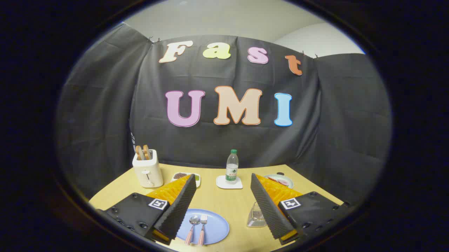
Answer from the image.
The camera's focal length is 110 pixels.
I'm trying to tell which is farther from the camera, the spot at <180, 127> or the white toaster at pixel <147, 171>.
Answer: the spot at <180, 127>
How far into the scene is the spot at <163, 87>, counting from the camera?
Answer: around 0.737 meters
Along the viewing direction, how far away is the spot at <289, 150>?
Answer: around 0.859 meters
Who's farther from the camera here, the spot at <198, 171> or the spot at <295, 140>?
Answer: the spot at <295, 140>
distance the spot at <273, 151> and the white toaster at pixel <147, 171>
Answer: around 0.860 meters
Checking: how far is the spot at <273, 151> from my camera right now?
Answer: around 0.857 meters
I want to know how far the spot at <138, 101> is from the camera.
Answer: around 0.726 meters
